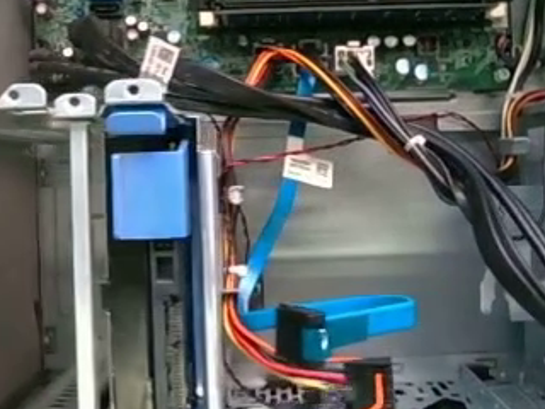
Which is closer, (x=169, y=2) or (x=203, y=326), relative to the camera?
(x=203, y=326)

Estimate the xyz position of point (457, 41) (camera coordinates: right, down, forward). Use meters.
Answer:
(0.094, -0.083, 0.341)

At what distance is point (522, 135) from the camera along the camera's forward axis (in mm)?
330

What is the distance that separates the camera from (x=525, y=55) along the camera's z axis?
33.3 centimetres

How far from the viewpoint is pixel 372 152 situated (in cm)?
36.1

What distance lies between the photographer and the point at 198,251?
216 millimetres

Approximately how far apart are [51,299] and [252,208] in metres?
0.12

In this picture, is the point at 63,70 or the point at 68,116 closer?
the point at 68,116

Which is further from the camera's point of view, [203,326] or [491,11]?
[491,11]

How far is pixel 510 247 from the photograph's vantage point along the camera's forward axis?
0.24m

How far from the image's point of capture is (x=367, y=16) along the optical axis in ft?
1.06

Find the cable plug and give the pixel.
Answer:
(370, 391)

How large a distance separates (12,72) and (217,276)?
0.16 meters

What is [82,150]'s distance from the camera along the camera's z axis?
0.670 feet

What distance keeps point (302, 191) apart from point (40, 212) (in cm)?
13.8

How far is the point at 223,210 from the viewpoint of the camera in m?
0.28

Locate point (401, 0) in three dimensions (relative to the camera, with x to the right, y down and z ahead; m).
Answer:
(0.064, -0.101, 0.330)

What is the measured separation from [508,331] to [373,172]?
0.11 metres
